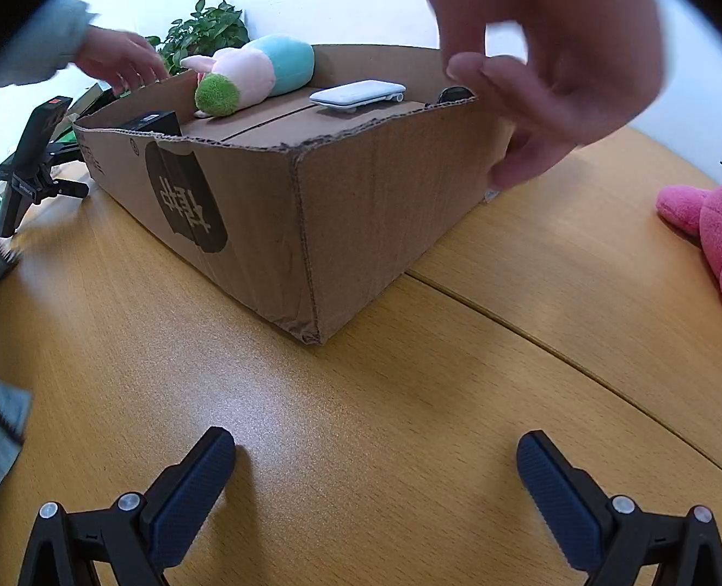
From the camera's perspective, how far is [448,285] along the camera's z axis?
14.7 centimetres

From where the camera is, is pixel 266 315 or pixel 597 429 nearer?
pixel 597 429

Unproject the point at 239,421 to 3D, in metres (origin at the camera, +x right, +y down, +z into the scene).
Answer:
(-0.043, 0.044, 0.106)

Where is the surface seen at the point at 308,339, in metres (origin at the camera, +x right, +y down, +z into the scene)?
(-0.020, 0.017, 0.123)

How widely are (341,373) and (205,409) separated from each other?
5.3 cm

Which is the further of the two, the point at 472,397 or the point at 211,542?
the point at 472,397

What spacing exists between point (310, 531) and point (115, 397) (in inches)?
4.01

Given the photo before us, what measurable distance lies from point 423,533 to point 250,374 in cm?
8.3

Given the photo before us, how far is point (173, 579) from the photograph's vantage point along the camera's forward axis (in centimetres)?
6.5

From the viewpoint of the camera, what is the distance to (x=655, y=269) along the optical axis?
0.507 ft

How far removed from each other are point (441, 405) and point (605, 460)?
0.069 m

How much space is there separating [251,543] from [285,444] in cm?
3.6

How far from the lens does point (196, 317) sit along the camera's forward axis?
140 mm

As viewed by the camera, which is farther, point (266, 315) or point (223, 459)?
point (266, 315)

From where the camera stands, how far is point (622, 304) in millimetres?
135

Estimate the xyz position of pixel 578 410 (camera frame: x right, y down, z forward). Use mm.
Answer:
(82, 42, 101)

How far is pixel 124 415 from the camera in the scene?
0.106 metres

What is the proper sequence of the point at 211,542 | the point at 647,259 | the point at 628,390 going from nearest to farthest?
the point at 211,542
the point at 628,390
the point at 647,259

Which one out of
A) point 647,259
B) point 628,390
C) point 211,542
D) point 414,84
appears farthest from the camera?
point 414,84

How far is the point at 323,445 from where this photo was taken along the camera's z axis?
0.325 feet

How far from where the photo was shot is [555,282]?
14.5 centimetres

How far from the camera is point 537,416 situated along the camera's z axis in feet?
0.335

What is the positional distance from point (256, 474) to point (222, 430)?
0.018 m
